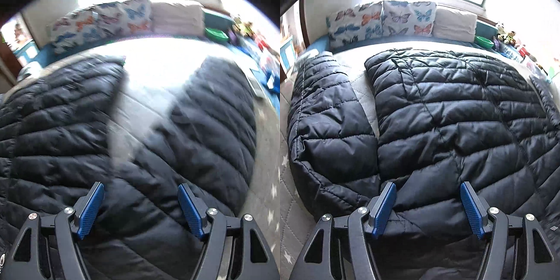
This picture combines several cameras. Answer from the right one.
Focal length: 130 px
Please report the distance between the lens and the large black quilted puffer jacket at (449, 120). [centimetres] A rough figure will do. 18 cm
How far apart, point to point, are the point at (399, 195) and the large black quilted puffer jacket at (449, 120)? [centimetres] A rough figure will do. 12 cm
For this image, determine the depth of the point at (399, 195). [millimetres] 131 mm
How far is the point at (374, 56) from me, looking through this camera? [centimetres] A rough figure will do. 26 cm
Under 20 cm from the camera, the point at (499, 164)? yes
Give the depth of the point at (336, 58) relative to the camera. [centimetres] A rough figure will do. 34 cm
